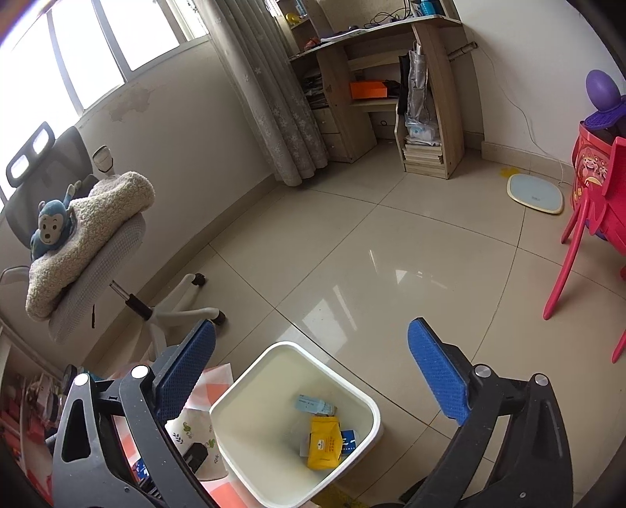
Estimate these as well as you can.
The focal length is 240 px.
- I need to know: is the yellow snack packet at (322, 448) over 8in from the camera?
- Yep.
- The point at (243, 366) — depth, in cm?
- Approx. 66.3cm.
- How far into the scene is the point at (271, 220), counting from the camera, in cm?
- Approx. 119.6cm.
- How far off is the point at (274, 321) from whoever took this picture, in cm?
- Approx. 75.3cm.
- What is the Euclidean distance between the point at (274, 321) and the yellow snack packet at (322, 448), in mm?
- Approx. 453mm.
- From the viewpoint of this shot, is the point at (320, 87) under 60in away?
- Yep.
